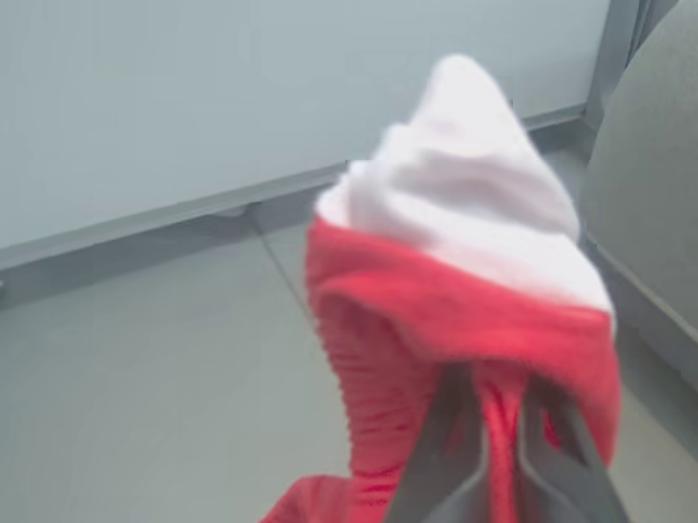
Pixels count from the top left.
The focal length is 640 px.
(1) What's the z-distance of point column 341, row 91 from the camera? (Unit: cm) Roughly is fine. Digits only.
Solution: 67
(2) Estimate how far from the lens point column 234, row 110 is. (Unit: cm) Roughly is fine. Digits only.
Solution: 64
(3) Give the depth of point column 227, row 39 relative to the camera. (Unit: cm) Roughly is fine. Digits only.
Solution: 60
(4) Determine the distance from point column 598, row 155 to point column 659, row 443. (Unit: cm) Roughly is fine. Digits only.
Solution: 27
(5) Is point column 659, row 443 more than 20 centimeters from where the picture was taken? Return a boolean.
Solution: True
